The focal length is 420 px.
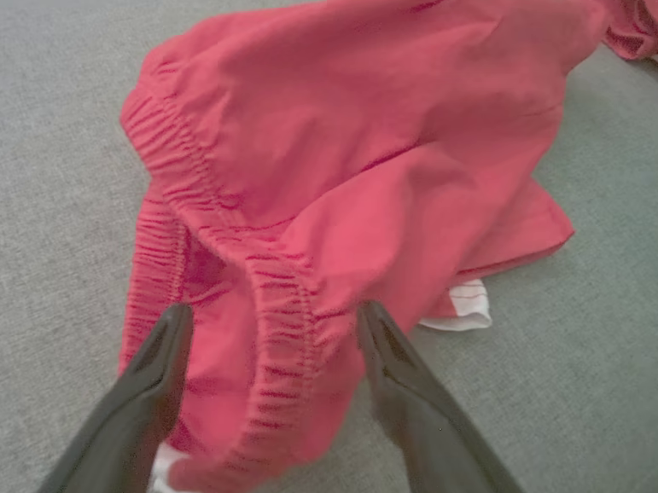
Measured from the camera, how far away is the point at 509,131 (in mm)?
200

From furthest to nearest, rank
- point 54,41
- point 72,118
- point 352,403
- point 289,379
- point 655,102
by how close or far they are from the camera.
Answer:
point 655,102 → point 54,41 → point 72,118 → point 352,403 → point 289,379

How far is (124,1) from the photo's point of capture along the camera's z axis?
26.0 centimetres

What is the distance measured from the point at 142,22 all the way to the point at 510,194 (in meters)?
0.227

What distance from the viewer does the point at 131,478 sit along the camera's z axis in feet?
0.199

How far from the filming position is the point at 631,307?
0.705ft

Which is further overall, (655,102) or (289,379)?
(655,102)

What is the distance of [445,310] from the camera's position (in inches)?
6.64

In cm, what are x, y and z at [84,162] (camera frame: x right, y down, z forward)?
(-10.9, -3.8, 17.5)

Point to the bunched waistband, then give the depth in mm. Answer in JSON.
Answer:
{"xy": [272, 310], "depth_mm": 104}

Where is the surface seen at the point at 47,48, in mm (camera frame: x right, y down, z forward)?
(-155, -111, 217)

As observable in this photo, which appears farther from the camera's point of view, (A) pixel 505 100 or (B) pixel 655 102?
(B) pixel 655 102

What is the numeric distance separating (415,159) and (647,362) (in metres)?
0.150

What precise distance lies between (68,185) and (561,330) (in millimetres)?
225

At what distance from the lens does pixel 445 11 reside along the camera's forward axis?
173mm

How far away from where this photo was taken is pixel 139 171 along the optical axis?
0.586ft

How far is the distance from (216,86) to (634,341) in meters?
0.214

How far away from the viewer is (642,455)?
0.183 metres
